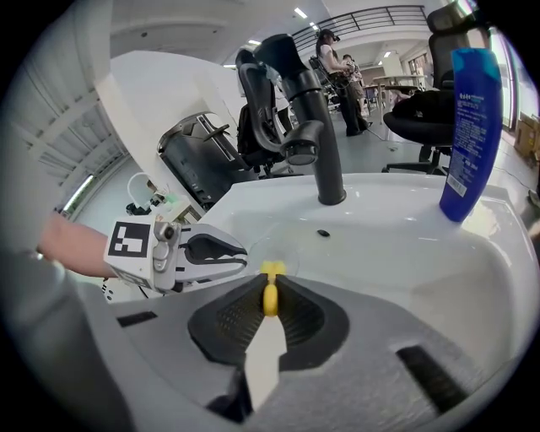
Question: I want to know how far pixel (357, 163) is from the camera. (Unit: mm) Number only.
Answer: 1061

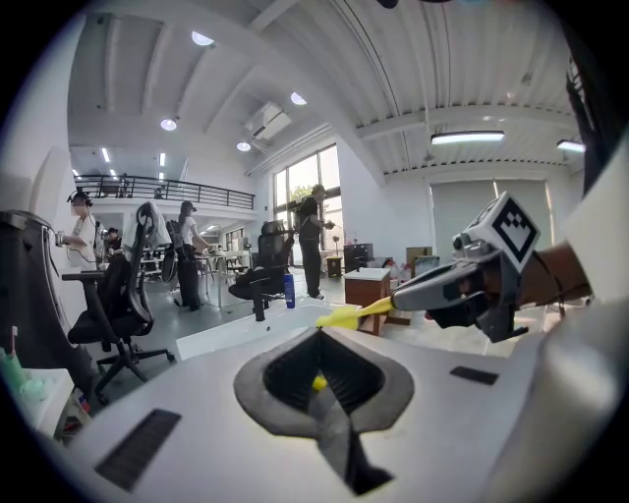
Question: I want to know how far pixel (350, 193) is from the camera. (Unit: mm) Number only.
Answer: 3889

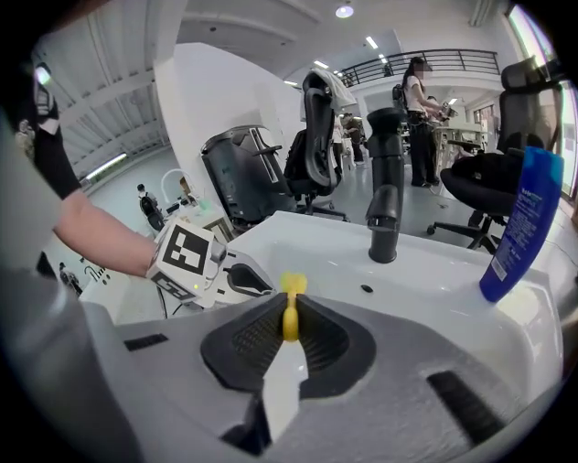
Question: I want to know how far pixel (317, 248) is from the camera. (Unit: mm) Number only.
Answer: 277

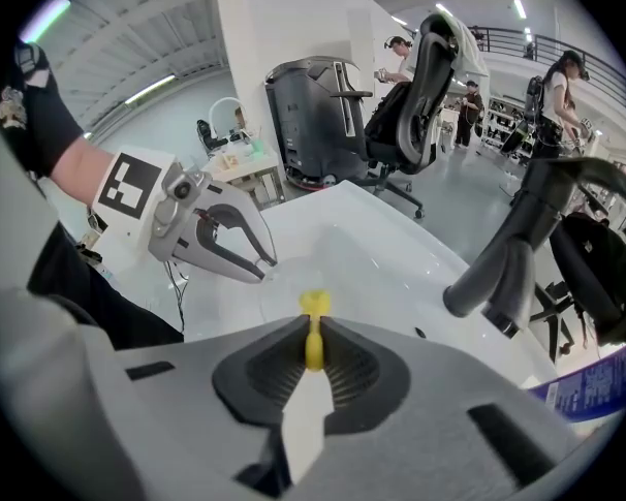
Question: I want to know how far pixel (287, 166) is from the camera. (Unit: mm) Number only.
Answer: 1436

